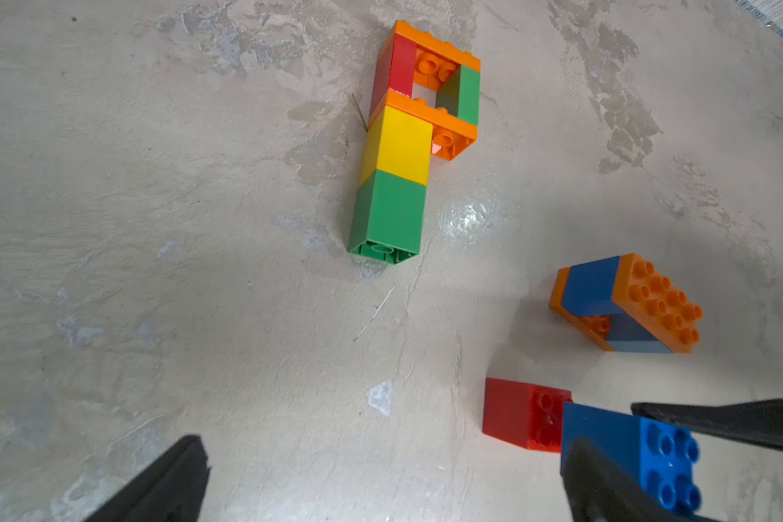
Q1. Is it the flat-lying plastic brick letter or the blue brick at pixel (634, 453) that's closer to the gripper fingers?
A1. The blue brick.

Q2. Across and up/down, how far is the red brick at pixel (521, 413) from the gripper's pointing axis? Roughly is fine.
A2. 7 centimetres right, 8 centimetres down.

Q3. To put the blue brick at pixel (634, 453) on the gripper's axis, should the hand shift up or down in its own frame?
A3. Down.

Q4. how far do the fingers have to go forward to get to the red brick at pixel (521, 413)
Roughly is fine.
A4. 8 centimetres.

